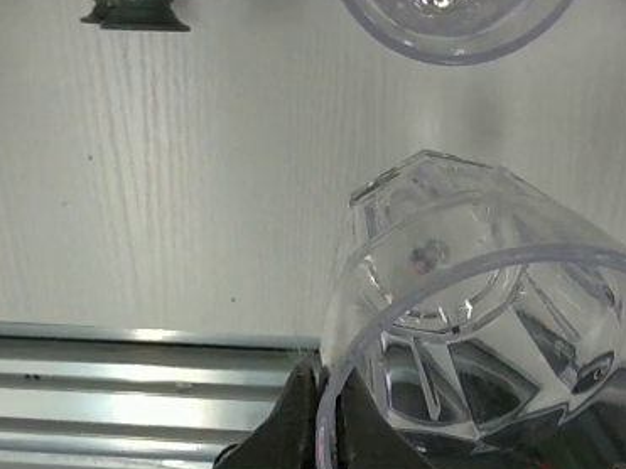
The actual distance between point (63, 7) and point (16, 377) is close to 20.6 centimetres.
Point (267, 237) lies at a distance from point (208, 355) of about 7.7 centimetres.
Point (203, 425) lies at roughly 37.0 centimetres from the camera.
